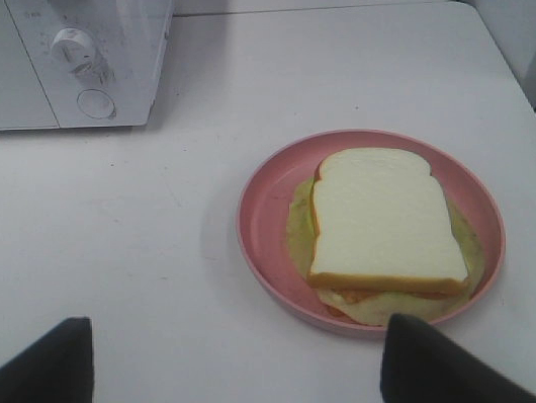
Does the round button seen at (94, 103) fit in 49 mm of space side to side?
Yes.
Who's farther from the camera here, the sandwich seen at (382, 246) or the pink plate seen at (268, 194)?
The pink plate.
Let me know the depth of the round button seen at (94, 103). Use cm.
~50.5 cm.
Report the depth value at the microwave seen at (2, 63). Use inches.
~18.7 in.
